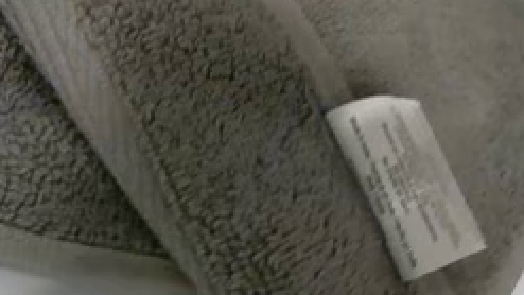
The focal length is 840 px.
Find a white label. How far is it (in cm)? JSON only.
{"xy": [382, 132], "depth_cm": 21.4}
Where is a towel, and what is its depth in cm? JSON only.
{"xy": [185, 5], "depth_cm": 20.0}
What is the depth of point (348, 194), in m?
0.208
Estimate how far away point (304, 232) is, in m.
0.195
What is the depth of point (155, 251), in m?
0.190
